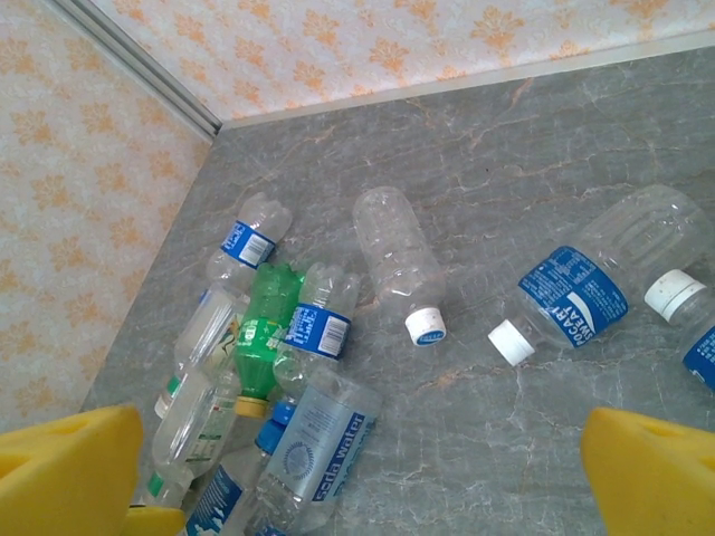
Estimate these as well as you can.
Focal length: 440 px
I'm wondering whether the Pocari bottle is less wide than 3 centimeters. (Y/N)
N
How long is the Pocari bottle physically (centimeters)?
16.0 centimeters
